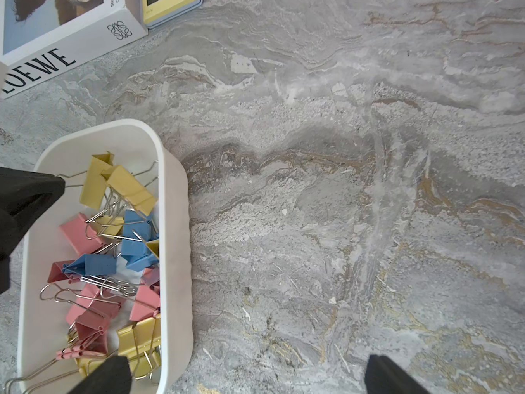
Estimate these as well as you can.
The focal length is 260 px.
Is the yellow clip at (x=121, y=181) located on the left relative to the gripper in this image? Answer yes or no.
yes
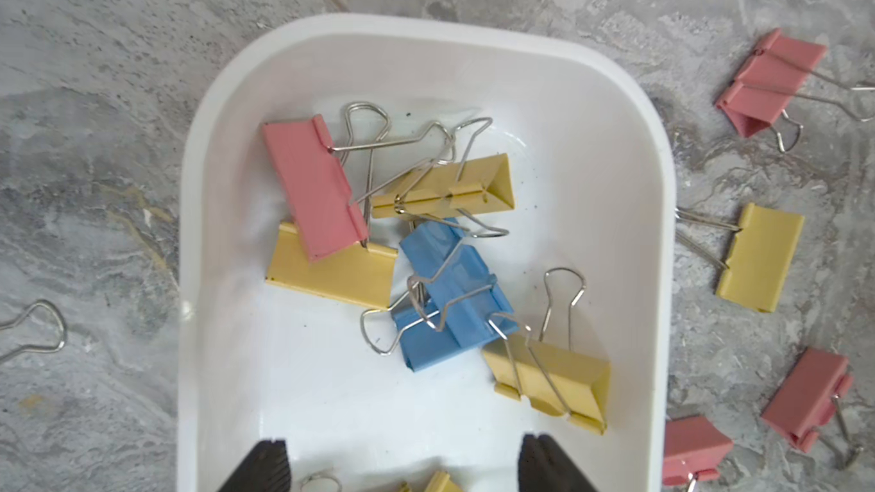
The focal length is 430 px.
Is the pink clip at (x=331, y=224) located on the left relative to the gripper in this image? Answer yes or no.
yes
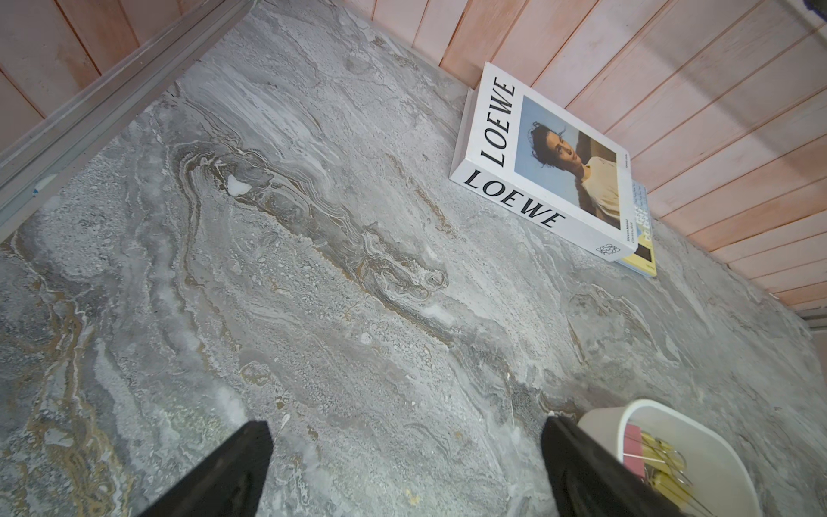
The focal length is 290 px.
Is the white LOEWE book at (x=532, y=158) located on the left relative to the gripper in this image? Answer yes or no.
no
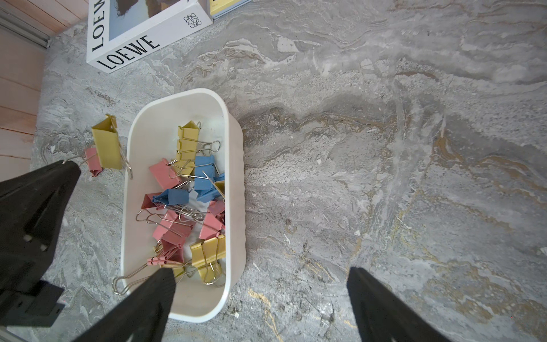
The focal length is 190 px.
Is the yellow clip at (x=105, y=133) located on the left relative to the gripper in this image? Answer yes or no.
yes
